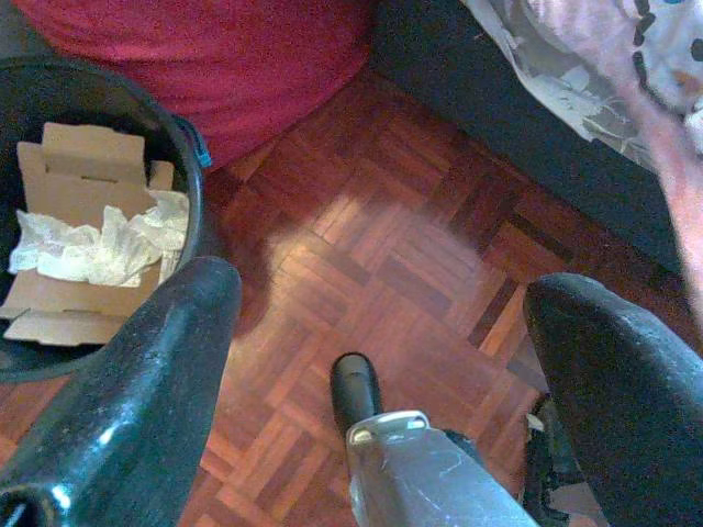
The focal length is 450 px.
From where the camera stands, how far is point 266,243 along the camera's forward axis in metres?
0.681

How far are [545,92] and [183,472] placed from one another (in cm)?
56.8

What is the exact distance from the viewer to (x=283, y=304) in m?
0.671

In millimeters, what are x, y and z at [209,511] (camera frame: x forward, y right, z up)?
(624, -204, -351)

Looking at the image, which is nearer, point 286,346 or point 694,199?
point 694,199

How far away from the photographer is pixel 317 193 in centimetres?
69.7

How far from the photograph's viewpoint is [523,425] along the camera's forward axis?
0.671 metres

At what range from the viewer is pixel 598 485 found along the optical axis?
0.246 feet

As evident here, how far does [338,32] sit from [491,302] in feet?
1.484

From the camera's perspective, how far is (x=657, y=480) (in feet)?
0.204

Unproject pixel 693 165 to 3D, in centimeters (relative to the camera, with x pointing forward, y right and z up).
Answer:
(43.9, 34.4, 10.0)

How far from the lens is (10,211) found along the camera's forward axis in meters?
0.502

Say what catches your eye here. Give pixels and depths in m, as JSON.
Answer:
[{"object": "wooden floor", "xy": [406, 276], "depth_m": 0.690}, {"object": "black bin", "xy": [99, 209], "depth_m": 0.502}]

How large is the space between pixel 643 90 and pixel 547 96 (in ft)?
0.340

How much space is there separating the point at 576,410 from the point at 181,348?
7.0 cm

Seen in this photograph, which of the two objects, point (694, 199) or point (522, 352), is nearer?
point (694, 199)

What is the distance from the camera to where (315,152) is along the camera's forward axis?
2.312ft
